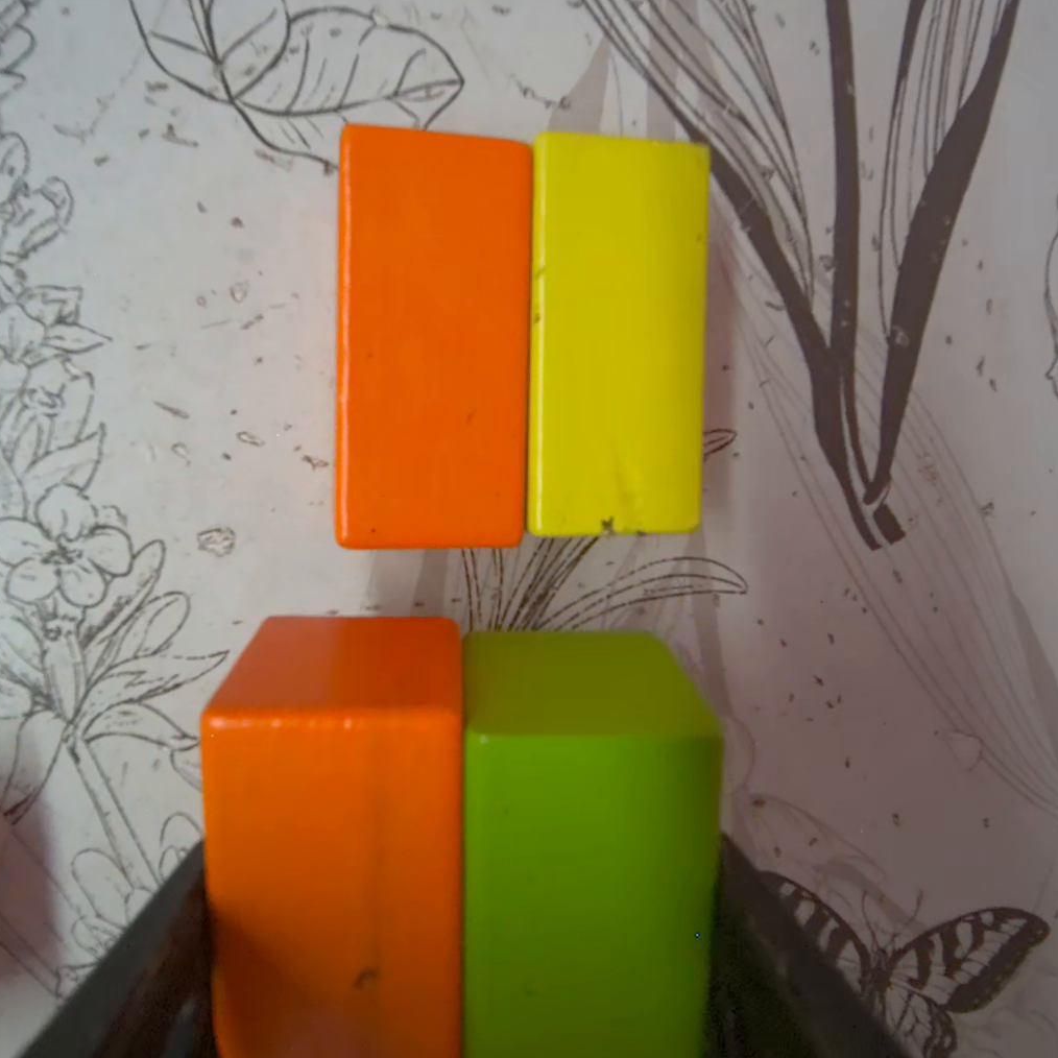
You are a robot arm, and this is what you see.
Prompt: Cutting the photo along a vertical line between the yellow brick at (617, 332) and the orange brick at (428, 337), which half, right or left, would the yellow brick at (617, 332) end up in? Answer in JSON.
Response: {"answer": "right"}

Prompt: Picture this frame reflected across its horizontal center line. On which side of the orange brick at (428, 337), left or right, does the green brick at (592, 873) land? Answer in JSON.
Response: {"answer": "right"}

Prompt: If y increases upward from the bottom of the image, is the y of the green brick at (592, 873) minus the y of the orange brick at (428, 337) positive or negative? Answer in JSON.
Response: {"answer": "negative"}

